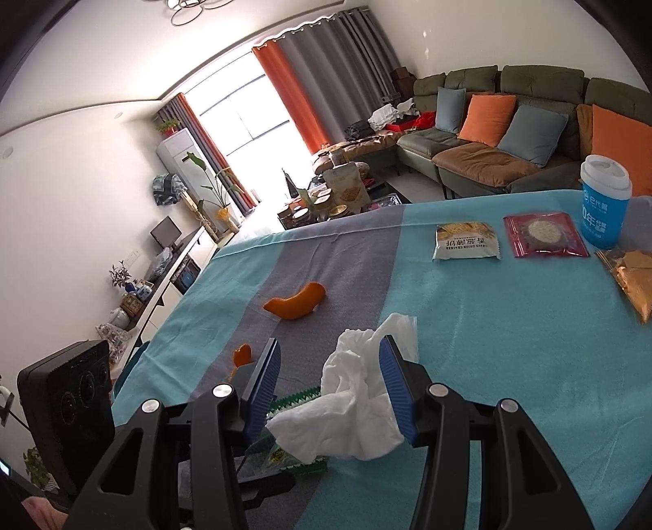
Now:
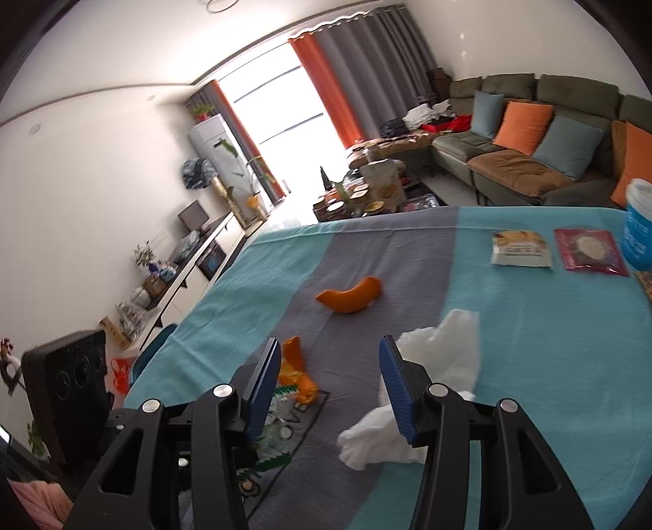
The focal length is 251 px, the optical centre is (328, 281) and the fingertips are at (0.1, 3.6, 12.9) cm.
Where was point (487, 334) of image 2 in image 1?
[427, 331]
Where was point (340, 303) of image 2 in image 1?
[284, 310]
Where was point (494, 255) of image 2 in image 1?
[436, 250]
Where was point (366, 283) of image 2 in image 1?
[308, 289]
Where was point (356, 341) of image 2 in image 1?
[300, 345]
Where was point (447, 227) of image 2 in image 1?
[391, 226]
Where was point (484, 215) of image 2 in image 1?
[430, 210]
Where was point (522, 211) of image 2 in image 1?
[472, 202]
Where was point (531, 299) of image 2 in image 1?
[474, 291]
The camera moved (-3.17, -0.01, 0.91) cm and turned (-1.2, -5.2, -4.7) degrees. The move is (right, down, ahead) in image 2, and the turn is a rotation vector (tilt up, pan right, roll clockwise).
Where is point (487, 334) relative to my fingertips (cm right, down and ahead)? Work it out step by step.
Same point in image 1: (427, 331)
Lens distortion: too large to triangulate
Depth ≈ 14.6 cm
Right of the camera ≈ 11.1 cm
Down from the camera ≈ 3.7 cm
From the fingertips = (right, down, depth) - fingertips = (11.1, 3.7, 14.6) - (0.1, 3.6, 12.9) = (11.0, 0.1, 1.7) cm
If I closed now, would that point be between the fingertips? no
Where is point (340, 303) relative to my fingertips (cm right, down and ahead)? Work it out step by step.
Same point in image 1: (284, 310)
Lens distortion: small
Corrected for the turn = (284, 310) rotated by (1.2, 5.2, 4.7) degrees = (305, 302)
Disparity in x = 305 - 340 = -35 px
Pixels from centre = 305 - 328 = -23 px
Depth = (focal length × move right - pixels from centre × move ahead) / disparity = (251 × (-3.17) - (-23) × 0.91) / (-35) = (-795.67 - (-20.93)) / (-35) = -774.74 / (-35) = 22.1 cm
Right of the camera = (x - centre x) × depth / focal length = (340 - 328) × 22.1 / 251 = 1.1 cm
Down from the camera = (y - centre y) × depth / focal length = (303 - 281) × 22.1 / 251 = 1.9 cm
From the fingertips = (right, down, depth) - fingertips = (1.1, 1.9, 22.1) - (0.1, 3.6, 12.9) = (1.0, -1.7, 9.2) cm
If I closed now, would that point be between the fingertips? no
